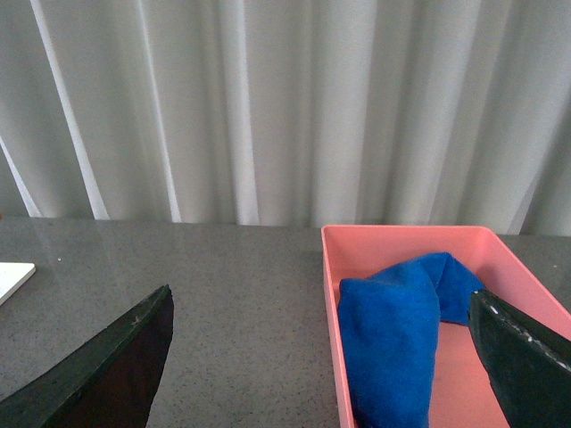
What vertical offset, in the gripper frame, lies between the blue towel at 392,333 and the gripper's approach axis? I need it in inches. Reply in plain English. Offset is 9.1 in down.
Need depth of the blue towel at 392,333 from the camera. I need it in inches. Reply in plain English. It's roughly 15.1 in from the lens.
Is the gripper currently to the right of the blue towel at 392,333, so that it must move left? nope
